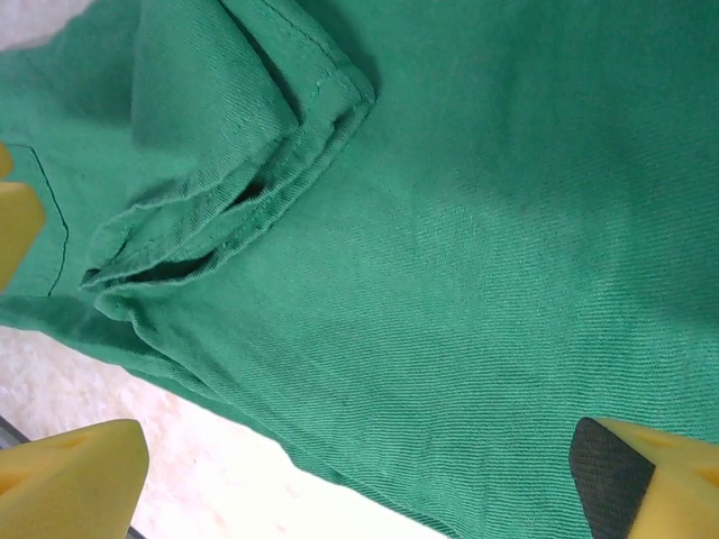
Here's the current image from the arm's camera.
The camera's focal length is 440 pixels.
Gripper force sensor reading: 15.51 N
Distance of the spot at column 243, row 330 from camera < 43 cm? Answer yes or no. yes
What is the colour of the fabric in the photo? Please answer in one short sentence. The fabric is green.
Is it the spot at column 435, row 403 or the spot at column 630, row 338 that's closer to the camera? The spot at column 630, row 338 is the nearer one.
Which object has the greater depth, the pants @ column 472, row 225 or the spot at column 137, row 125? The spot at column 137, row 125 is farther.
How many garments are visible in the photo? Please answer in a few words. One garment.
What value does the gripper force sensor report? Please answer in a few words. 15.51 N
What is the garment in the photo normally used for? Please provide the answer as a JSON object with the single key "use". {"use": "being worn as clothing"}
